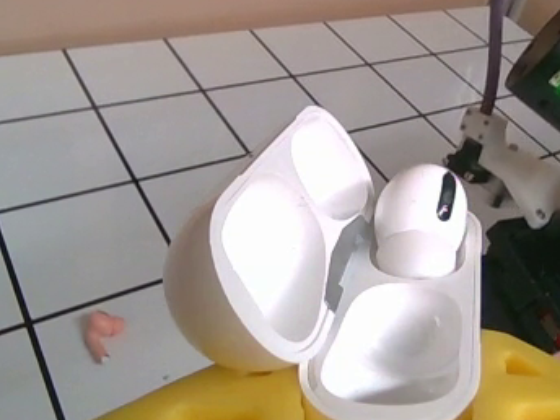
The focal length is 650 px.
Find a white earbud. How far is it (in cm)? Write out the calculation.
Location: (424, 207)
Edges: (375, 221), (466, 221)
Span in pixels = 466 − 375 = 91 px
Actual span ≈ 1.5 cm
Depth = focal length × actual span ÷ span in pixels = 650 × 1.5 ÷ 91 = 10.7 cm
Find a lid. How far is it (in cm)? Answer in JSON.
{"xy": [258, 261], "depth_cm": 7.8}
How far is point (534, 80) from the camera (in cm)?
27.5
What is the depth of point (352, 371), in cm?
7.8
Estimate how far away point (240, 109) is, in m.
0.60
